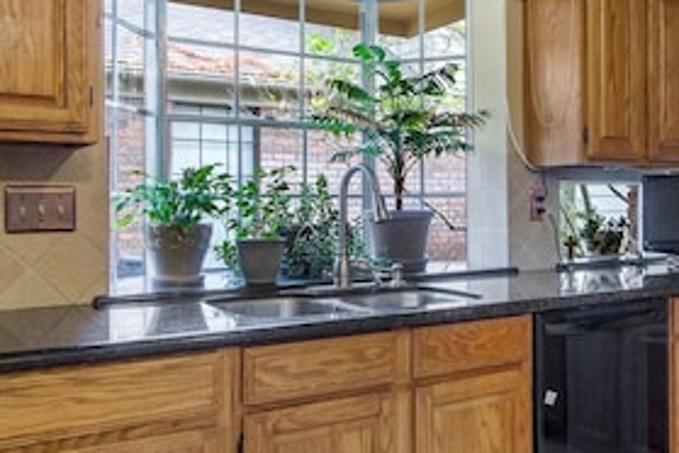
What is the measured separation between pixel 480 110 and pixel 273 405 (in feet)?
5.61

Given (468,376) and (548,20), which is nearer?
(468,376)

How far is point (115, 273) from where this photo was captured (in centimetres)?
262

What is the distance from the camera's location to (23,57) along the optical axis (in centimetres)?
190

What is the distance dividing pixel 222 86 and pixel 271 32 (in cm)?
31

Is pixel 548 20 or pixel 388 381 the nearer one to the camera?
pixel 388 381

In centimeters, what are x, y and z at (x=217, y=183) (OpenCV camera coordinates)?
(-39, -15, 255)

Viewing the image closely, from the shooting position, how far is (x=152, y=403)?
5.78 ft

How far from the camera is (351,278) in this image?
2702mm

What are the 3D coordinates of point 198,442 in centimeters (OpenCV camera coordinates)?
(-31, 49, 182)

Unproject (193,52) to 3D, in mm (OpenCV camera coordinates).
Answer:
(-525, -645, 2782)

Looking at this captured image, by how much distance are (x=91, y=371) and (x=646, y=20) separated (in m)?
2.46

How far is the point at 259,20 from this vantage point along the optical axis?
2.92m

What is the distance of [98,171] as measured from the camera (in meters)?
2.27

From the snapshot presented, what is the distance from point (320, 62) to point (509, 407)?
5.14 feet

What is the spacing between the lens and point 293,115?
2.98m

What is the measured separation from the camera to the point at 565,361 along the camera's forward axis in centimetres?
233

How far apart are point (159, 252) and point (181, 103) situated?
0.60 m

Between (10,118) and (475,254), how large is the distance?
1.91m

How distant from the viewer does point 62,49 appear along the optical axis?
1.93 meters

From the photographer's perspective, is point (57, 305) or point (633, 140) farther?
point (633, 140)
